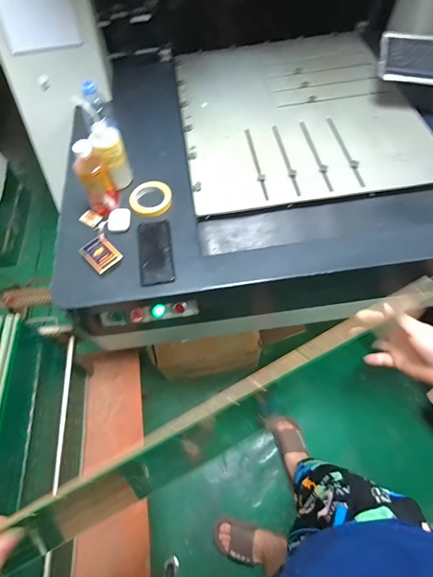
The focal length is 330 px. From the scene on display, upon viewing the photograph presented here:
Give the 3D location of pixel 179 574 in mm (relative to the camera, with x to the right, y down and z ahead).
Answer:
(-128, 966, 1129)

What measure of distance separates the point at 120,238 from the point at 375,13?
133.2cm

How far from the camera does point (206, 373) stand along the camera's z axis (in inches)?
54.67

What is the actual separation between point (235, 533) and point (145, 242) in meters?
1.057

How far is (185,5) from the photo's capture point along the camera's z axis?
1682 millimetres

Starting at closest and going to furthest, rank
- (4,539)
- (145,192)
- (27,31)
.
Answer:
1. (4,539)
2. (145,192)
3. (27,31)

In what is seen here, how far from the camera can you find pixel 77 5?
912 millimetres

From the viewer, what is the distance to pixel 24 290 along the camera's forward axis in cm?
118.4

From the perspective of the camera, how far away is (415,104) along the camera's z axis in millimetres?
996

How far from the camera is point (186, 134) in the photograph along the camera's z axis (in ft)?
3.029

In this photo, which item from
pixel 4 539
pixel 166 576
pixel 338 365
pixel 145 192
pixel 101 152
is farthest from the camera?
pixel 338 365

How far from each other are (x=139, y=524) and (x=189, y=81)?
4.342 ft

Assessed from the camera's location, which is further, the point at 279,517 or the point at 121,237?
the point at 279,517

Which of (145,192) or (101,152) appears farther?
(145,192)

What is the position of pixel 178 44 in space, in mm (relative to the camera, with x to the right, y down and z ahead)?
(-219, -1408, 1826)

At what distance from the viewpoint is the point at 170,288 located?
2.270ft

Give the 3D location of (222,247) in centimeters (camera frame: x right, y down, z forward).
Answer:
(1.3, -10.0, 78.3)

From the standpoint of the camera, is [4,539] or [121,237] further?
[121,237]

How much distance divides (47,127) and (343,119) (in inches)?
37.62

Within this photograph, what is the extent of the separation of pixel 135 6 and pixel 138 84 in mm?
319

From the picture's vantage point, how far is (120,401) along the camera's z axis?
36.03 inches

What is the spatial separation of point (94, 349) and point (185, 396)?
0.588m

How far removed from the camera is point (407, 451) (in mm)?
1327
